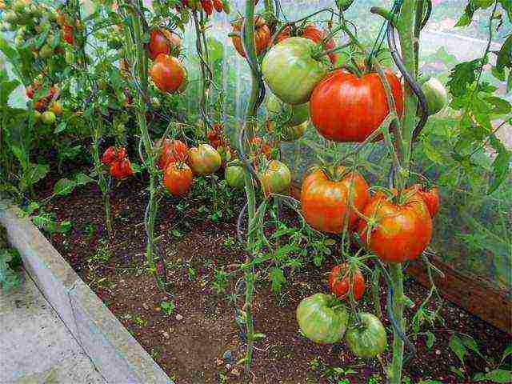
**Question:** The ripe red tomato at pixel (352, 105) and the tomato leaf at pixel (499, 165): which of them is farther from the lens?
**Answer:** The tomato leaf

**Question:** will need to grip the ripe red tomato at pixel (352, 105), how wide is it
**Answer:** 9.0 cm

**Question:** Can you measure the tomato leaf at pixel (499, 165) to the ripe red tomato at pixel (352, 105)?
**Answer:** 35.7 cm

